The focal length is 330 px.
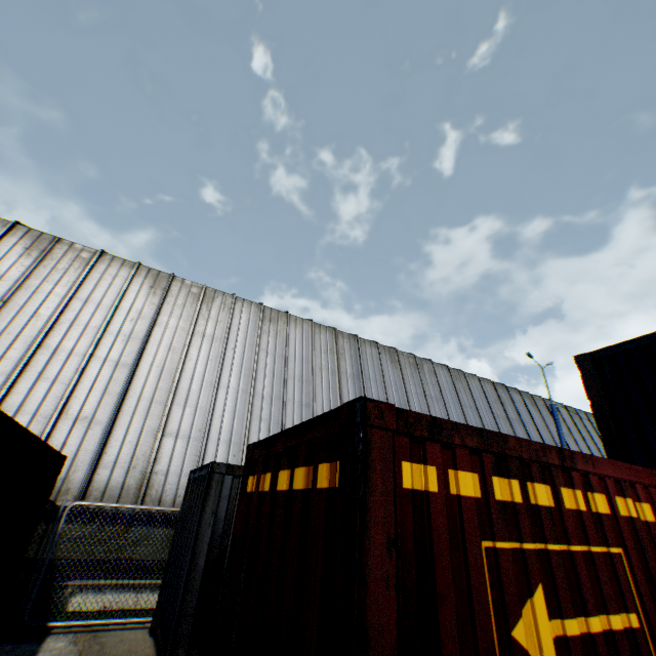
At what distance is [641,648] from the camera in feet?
8.54

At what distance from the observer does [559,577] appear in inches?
97.7

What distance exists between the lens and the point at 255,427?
41.6 ft

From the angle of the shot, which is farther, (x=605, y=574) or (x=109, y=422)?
(x=109, y=422)

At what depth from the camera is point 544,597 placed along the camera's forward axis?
234cm

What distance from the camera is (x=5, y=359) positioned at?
395 inches

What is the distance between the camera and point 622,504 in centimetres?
333

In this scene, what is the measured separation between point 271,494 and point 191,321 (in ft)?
40.6

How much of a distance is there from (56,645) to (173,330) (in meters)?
9.58

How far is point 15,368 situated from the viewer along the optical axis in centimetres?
1002

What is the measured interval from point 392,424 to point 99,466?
10.8 meters

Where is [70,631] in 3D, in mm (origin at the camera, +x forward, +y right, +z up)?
(6316, -4964, -5853)

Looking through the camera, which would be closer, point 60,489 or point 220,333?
point 60,489

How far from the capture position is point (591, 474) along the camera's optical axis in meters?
3.22

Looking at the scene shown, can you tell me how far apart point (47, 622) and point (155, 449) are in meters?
4.62

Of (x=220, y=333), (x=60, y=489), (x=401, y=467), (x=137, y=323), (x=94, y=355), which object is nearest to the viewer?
(x=401, y=467)

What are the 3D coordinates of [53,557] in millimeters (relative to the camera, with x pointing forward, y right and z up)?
(8219, -6870, -5740)

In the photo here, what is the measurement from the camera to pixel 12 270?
11734mm

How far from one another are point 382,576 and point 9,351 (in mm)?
13247

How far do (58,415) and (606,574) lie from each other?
12.6 metres

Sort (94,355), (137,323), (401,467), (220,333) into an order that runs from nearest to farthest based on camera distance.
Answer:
(401,467)
(94,355)
(137,323)
(220,333)

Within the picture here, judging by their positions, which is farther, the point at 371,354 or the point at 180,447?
the point at 371,354

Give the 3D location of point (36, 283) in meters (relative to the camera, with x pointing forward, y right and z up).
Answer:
(11.86, -10.54, 1.61)
